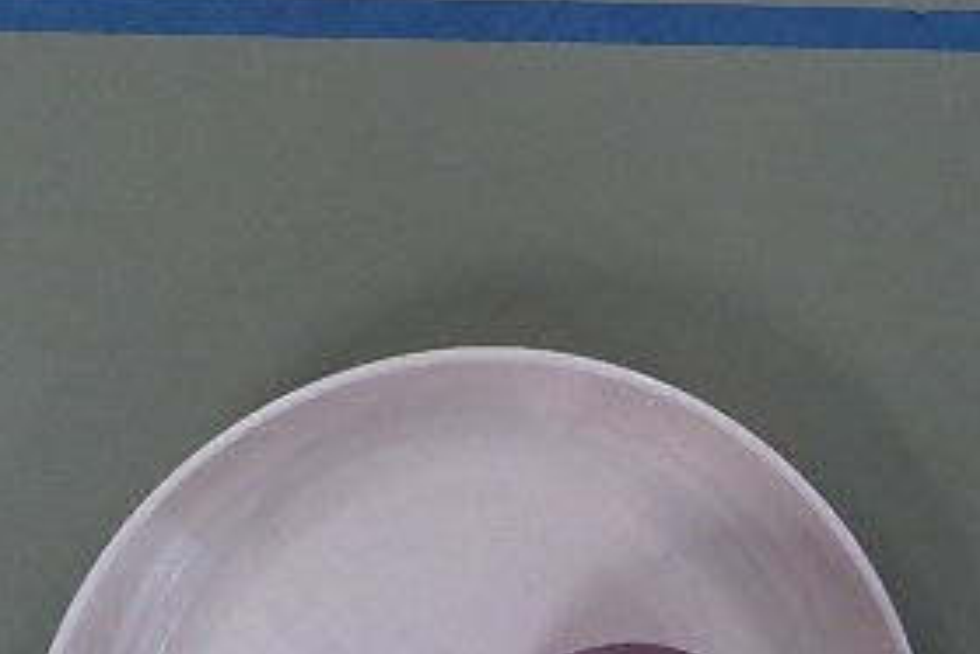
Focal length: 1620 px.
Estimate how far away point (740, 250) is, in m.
0.388
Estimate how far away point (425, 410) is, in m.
0.368
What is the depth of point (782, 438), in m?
0.387
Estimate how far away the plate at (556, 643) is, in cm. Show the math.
Actual span ≈ 18.6 cm
Opposite edges: (54, 643), (908, 643)
Span in the image = 908 - 54 = 854 px
Depth = focal length * actual span / span in the image = 1620 * 18.6 / 854 = 35.3 cm
